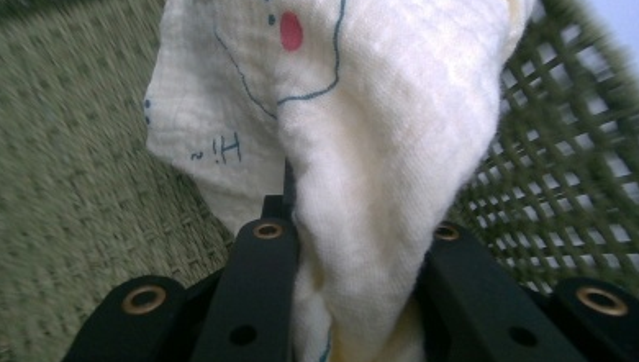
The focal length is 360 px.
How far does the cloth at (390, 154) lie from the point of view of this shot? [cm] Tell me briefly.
Around 7.4 cm.
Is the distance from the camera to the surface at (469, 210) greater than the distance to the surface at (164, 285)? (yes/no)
Yes
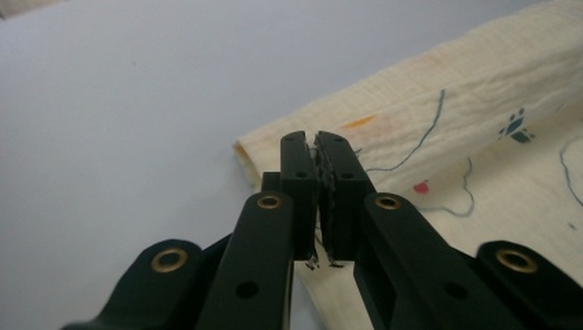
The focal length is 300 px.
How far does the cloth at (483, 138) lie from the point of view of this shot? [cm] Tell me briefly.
Around 17.7 cm.
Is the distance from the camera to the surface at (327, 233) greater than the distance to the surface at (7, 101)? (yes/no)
No
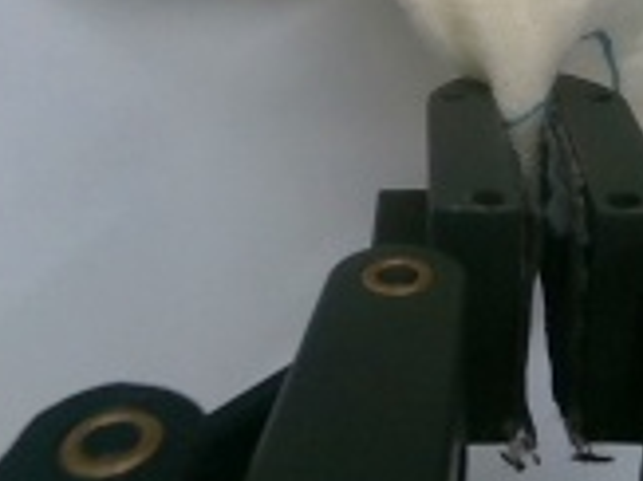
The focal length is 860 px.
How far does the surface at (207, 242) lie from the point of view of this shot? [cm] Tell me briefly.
Around 15.6 cm.
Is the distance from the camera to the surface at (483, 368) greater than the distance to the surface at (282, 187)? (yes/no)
No
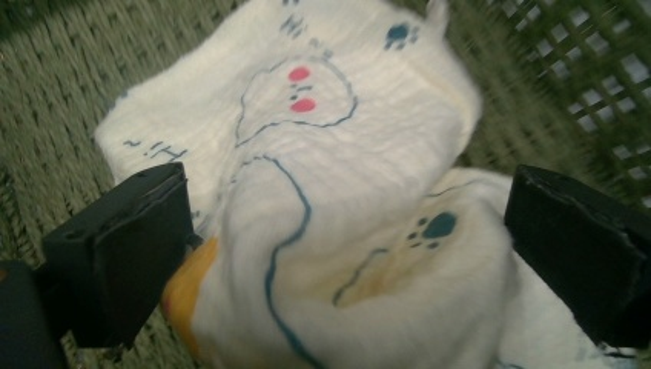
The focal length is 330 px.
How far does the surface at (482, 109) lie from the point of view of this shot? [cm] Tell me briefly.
Around 15.6 cm.
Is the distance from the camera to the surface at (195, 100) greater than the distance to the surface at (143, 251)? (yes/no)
Yes
